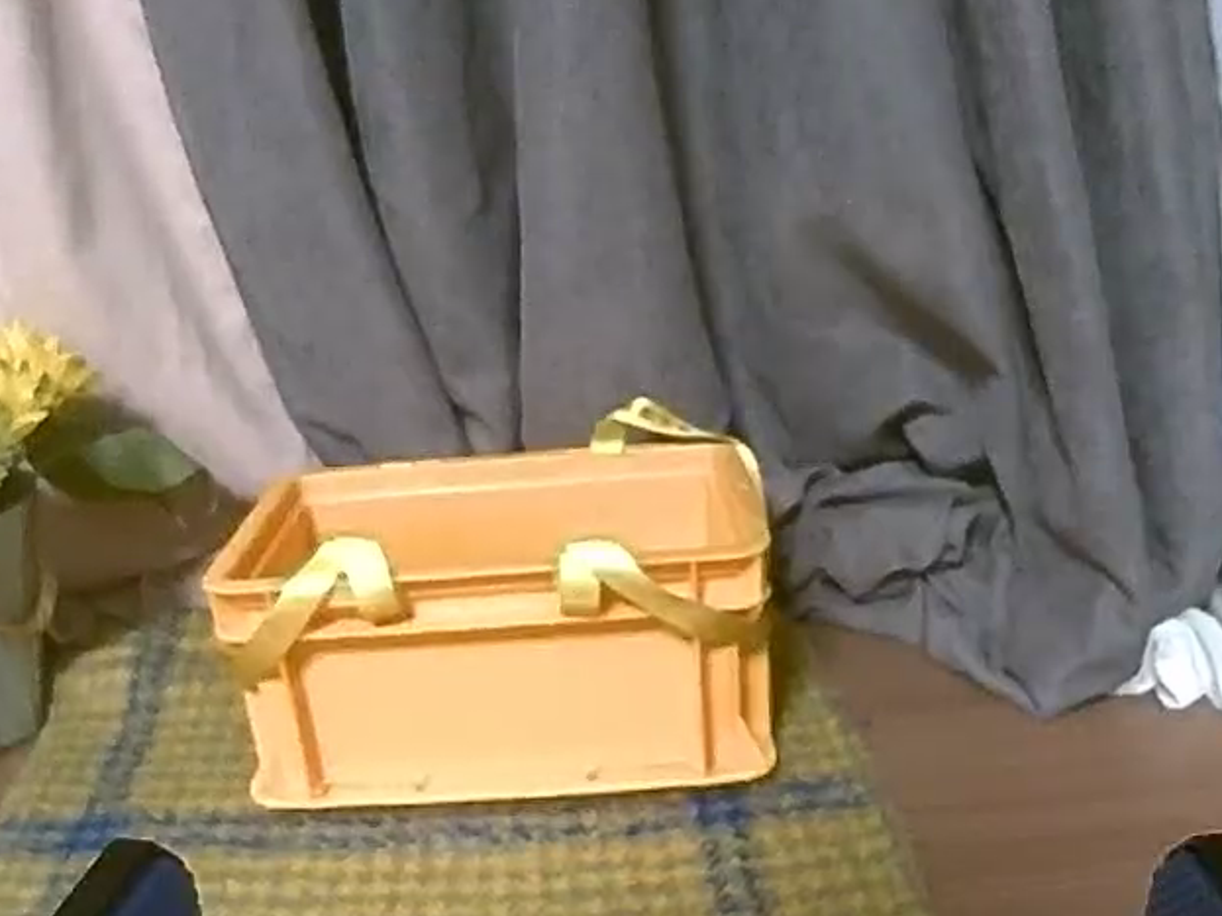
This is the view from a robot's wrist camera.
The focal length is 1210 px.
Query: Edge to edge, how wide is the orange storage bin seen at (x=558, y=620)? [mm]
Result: Approximately 284 mm
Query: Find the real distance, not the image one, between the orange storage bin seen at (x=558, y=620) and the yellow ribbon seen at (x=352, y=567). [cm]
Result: Approximately 10.6 cm
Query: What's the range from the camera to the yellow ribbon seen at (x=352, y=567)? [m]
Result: Approximately 0.582 m
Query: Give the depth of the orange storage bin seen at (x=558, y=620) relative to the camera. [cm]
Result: Approximately 59.8 cm
